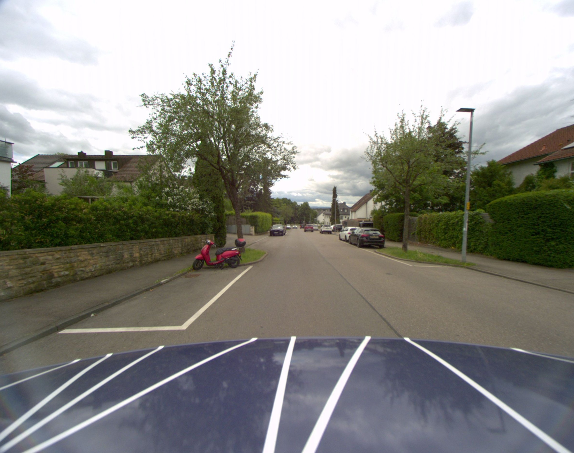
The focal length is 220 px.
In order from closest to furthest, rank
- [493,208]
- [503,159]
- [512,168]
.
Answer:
[493,208] < [512,168] < [503,159]

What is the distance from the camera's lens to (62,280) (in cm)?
549

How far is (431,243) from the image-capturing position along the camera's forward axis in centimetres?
1490

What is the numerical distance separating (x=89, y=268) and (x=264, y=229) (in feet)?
93.0

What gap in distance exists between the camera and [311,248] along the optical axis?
16.8m

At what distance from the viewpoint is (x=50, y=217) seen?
541cm

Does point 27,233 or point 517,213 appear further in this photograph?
point 517,213

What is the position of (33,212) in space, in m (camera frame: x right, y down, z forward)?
(-5.66, -0.32, 5.14)

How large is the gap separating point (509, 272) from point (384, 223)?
1368 centimetres

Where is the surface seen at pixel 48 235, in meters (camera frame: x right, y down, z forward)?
(-5.60, 0.20, 5.38)

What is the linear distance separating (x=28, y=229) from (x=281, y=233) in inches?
1020

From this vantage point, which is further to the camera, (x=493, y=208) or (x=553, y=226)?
(x=493, y=208)

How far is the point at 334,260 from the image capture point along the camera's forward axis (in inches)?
425

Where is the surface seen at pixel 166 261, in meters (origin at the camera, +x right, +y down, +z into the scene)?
(-5.24, 1.54, 9.78)

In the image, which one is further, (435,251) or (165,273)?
(435,251)

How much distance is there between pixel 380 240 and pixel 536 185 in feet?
38.6

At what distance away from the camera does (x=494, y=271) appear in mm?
7865

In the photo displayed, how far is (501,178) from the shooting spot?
1776cm

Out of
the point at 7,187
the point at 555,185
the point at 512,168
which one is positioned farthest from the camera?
the point at 512,168

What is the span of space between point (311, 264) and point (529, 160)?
68.3ft

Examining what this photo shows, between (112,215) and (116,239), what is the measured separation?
0.87 metres

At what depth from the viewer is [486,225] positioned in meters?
10.6

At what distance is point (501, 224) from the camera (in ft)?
29.2
